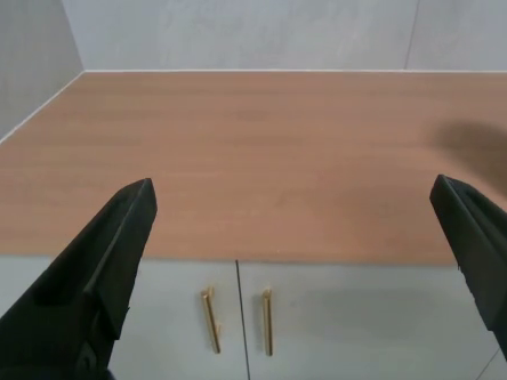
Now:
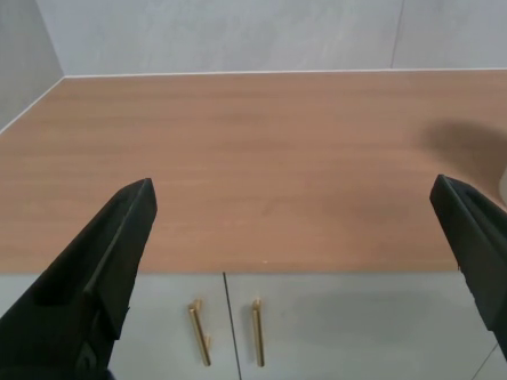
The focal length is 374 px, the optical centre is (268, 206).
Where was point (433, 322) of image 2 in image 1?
[440, 318]
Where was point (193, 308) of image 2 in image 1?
[206, 295]
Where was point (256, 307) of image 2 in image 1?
[267, 296]
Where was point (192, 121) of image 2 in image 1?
[208, 116]
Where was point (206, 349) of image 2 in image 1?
[216, 337]
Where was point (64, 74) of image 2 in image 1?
[84, 69]
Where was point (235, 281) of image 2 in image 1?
[247, 269]
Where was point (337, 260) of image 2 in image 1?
[347, 252]
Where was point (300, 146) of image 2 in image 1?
[313, 142]
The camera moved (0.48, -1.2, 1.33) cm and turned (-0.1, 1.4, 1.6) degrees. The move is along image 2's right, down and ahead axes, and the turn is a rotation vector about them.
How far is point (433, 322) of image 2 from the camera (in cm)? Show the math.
In image 1: (440, 318)
Lens distortion: small
Corrected for the turn = (440, 318) rotated by (0.1, -1.4, -1.6) degrees = (432, 311)
Parallax in y = 311 - 322 = -11 px
Pixels from centre = 311 - 206 = 105 px
Depth = (focal length * move down - pixels from centre * move ahead) / parallax = (374 * (-1.2) - 105 * 1.33) / (-11) = (-448.8 - 139.65) / (-11) = -588.45 / (-11) = 53.5 cm
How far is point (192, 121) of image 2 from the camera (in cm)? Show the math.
In image 1: (208, 116)
Lens distortion: small
Corrected for the turn = (208, 116) rotated by (0.1, -1.4, -1.6) degrees = (196, 117)
Parallax in x = 196 - 192 = 4 px, too small to triangulate
Depth by eye ≈ 70.8 cm
